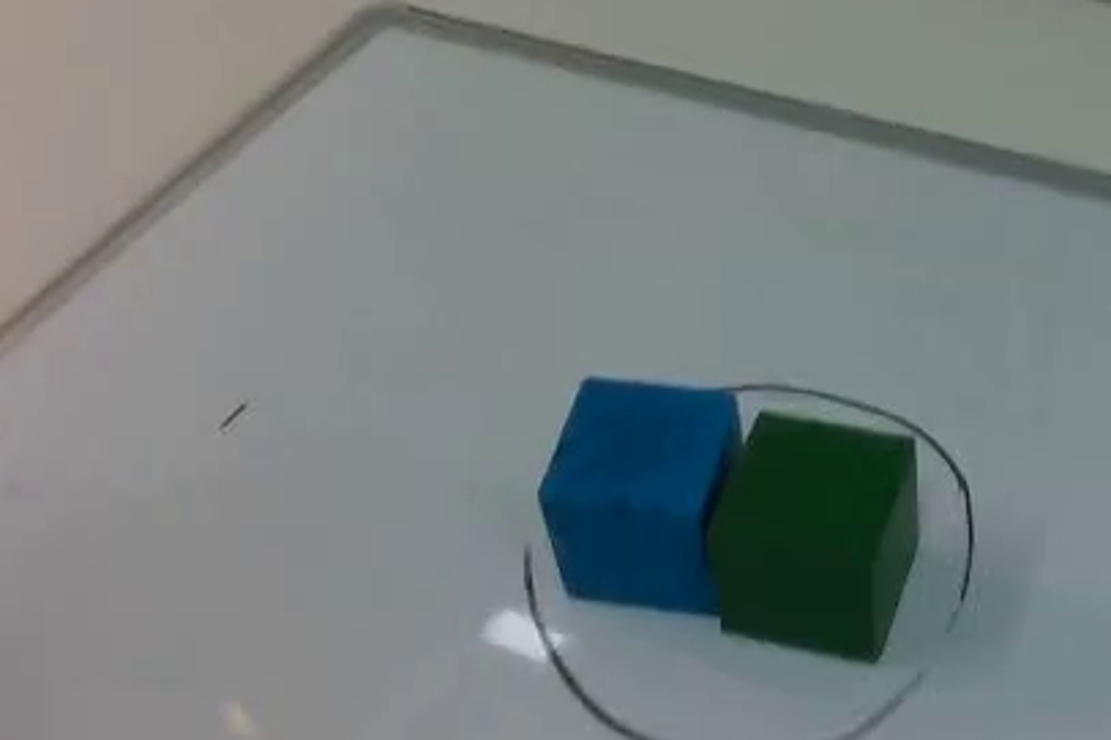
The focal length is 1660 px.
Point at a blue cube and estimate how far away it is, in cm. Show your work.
Location: (640, 495)
Endpoints: (621, 605), (649, 383)
Size in pixels = √((649 − 621)² + (605 − 383)²) = 224 px
Physical size ≈ 6.7 cm
Distance = focal length × physical size ÷ size in pixels = 1660 × 6.7 ÷ 224 = 49.7 cm
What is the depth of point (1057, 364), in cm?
57.0
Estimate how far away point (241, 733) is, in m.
0.48
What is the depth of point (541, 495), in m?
0.47
